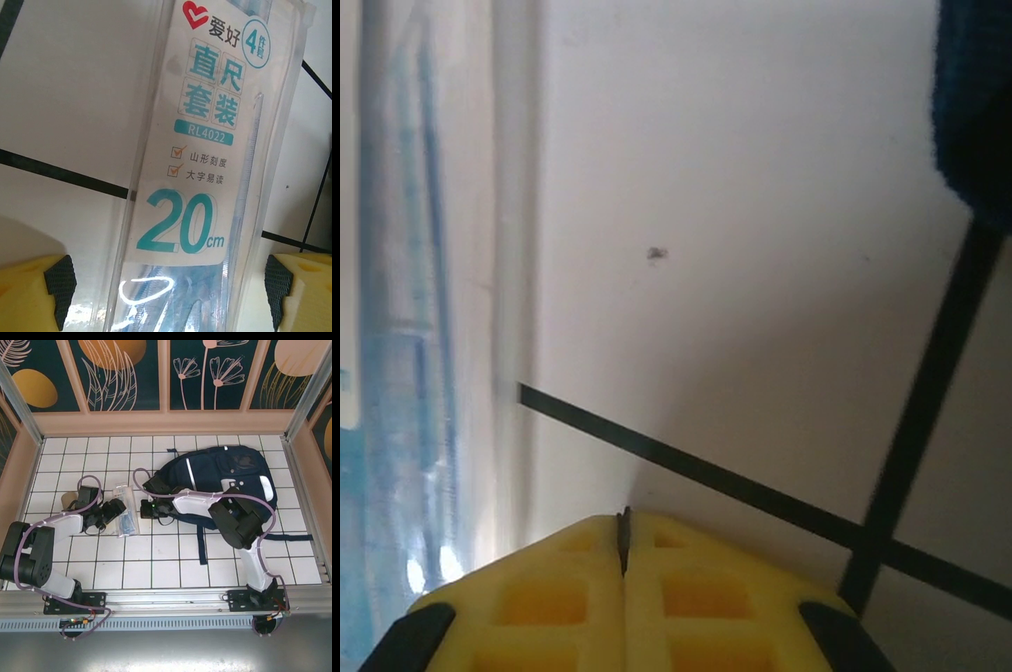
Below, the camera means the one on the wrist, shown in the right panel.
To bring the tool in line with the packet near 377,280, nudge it left.
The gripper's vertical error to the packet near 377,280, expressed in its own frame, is 31 millimeters up.
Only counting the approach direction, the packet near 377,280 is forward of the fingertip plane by 45 millimeters.
